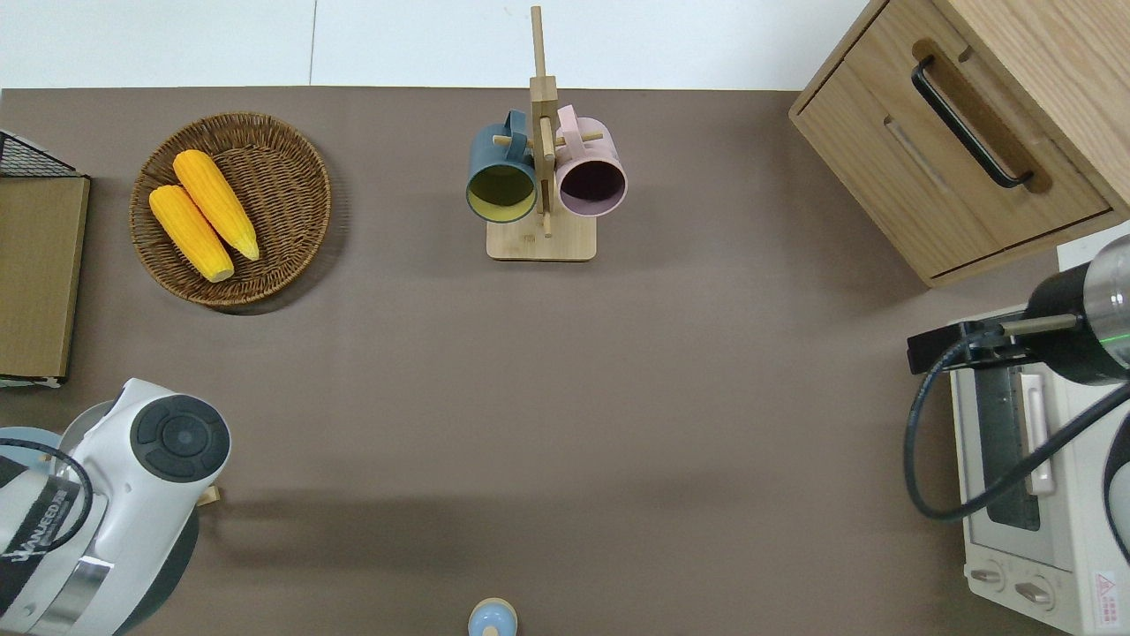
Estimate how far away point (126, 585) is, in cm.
42.3
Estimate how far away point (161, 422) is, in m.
0.444
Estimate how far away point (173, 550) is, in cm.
45.5
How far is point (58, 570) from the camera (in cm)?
40.0
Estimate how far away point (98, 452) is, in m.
0.445
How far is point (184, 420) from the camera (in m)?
0.458
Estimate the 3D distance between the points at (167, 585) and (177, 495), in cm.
7.1
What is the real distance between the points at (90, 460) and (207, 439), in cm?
8.4
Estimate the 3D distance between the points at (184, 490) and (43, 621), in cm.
10.7
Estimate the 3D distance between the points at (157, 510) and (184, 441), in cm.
4.9
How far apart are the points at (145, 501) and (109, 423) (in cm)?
7.2
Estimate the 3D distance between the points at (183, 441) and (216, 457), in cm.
2.6
